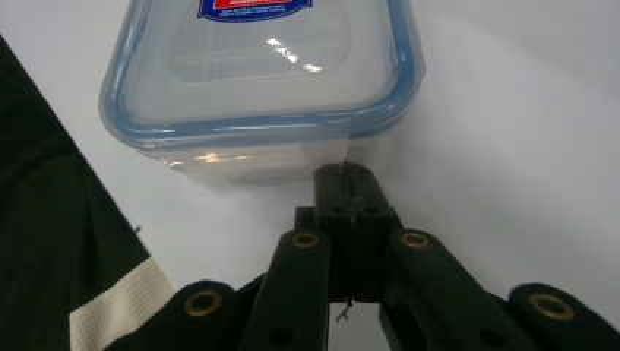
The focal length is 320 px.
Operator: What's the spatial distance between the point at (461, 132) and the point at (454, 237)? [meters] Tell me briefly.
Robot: My estimate is 0.045 meters.
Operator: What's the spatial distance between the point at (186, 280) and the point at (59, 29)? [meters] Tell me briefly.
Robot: My estimate is 0.176 meters.
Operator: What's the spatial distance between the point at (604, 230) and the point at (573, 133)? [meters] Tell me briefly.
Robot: My estimate is 0.039 meters.
